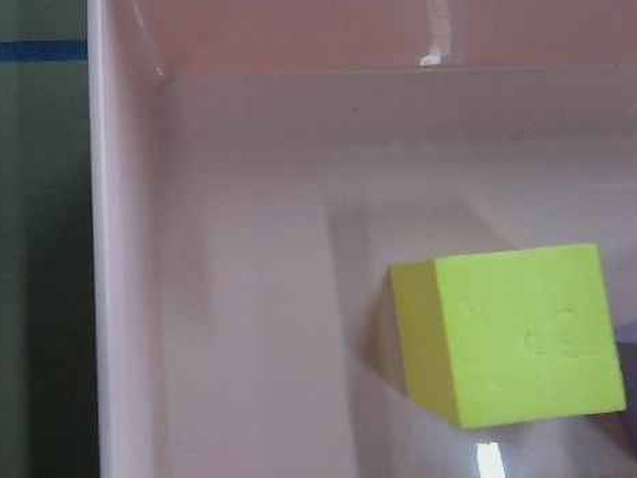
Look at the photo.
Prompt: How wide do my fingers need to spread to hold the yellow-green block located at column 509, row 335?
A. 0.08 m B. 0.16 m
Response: A. 0.08 m

